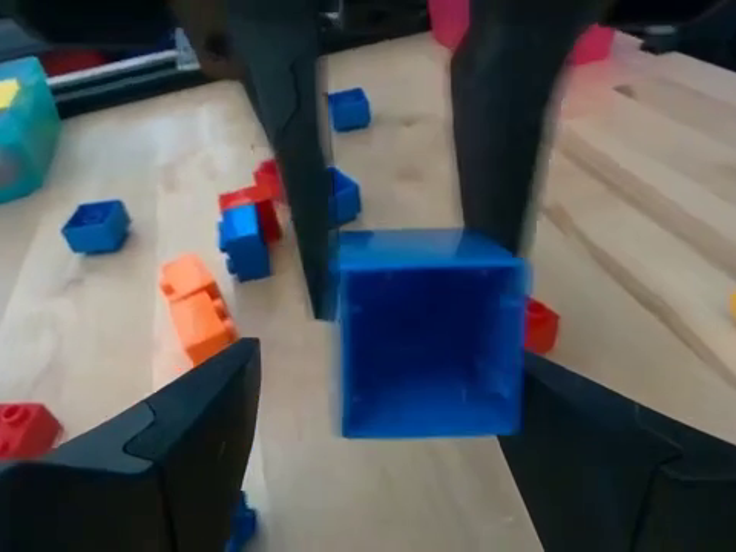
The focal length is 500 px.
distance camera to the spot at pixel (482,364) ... 9.6 cm
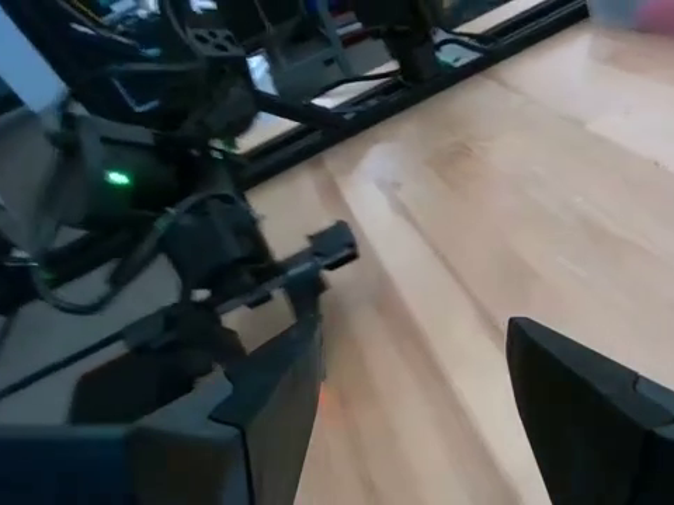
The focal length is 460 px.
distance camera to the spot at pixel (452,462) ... 25.2 cm
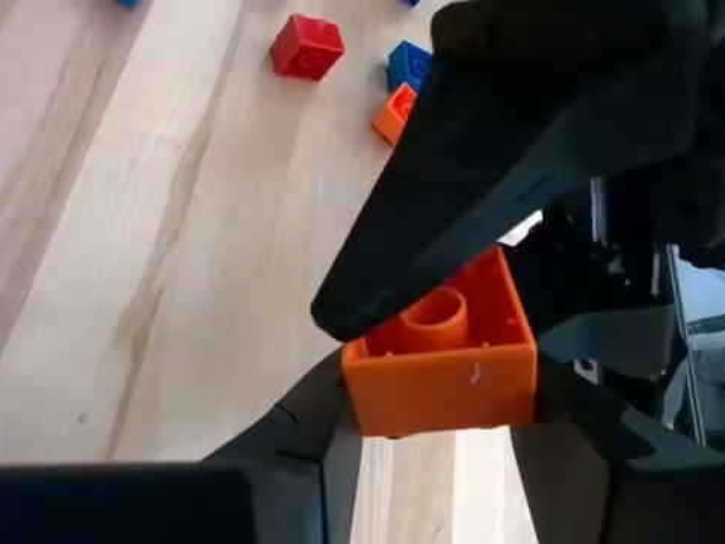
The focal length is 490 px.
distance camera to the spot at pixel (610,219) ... 13.6 cm
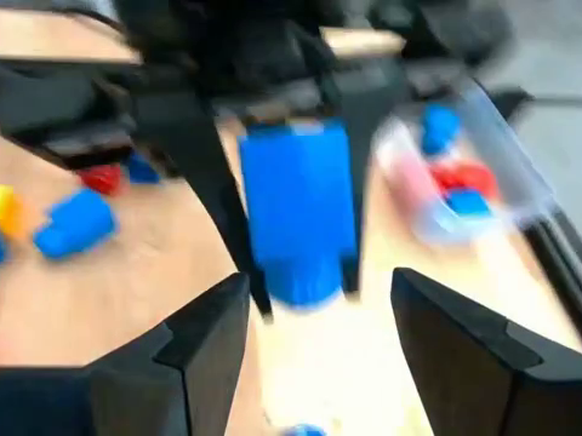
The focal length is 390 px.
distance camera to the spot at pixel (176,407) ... 5.7 cm
